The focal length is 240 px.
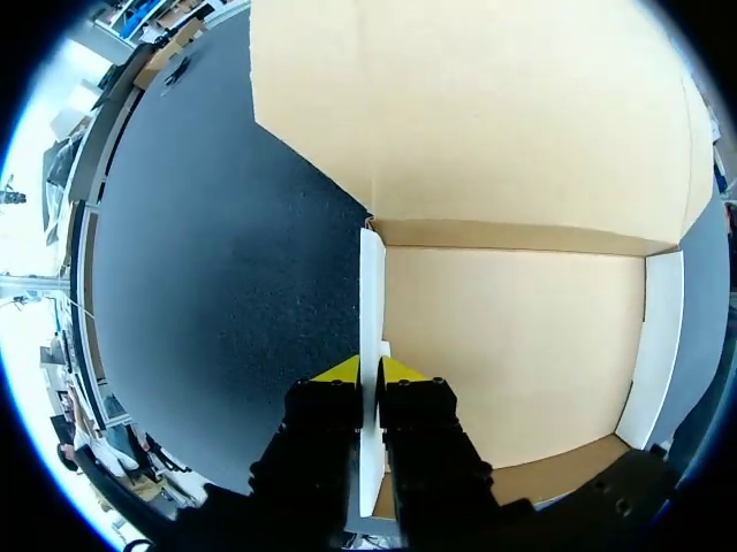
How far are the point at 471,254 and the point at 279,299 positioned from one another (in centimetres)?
10.3

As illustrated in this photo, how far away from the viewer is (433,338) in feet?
0.36

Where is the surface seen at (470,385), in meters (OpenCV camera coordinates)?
(0.051, 0.060, 0.108)

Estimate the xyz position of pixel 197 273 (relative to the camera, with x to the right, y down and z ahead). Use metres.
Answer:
(-0.122, 0.002, 0.140)

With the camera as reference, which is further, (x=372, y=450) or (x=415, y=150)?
(x=372, y=450)

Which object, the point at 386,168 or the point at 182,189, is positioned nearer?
the point at 386,168

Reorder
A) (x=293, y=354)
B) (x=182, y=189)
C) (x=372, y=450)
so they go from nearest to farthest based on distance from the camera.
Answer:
(x=372, y=450) < (x=293, y=354) < (x=182, y=189)

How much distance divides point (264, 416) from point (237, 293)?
0.08 m

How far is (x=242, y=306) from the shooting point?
0.13 metres

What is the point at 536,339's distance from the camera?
0.10 m

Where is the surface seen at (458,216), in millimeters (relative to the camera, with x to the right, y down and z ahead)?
(36, -22, 94)

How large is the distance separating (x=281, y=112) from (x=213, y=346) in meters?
0.15

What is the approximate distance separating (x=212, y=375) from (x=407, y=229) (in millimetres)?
161

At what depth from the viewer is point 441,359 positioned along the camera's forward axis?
0.11 metres

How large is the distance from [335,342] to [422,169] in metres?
0.09

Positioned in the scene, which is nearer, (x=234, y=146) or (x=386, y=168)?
(x=386, y=168)

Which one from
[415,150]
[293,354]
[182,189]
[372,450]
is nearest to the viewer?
[415,150]

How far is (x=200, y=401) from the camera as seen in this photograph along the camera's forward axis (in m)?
0.14

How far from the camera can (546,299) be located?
10.3 centimetres

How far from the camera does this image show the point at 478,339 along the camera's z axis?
0.11 meters

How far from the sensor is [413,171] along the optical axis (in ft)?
0.25

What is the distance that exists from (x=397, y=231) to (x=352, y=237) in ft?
0.08

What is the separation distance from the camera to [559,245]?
10.0cm
